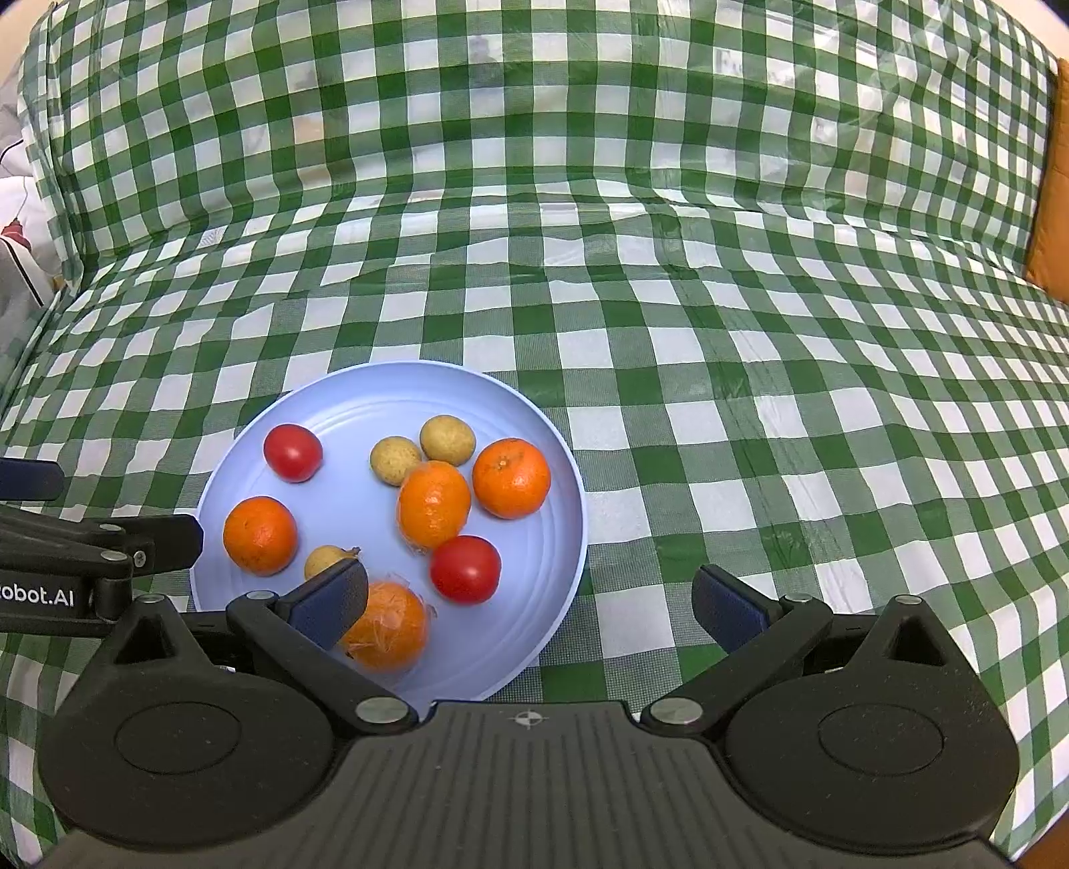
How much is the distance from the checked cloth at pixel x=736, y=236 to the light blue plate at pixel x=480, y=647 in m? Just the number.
0.398
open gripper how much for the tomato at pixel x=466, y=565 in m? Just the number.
0.031
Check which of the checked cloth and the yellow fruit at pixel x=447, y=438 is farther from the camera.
checked cloth
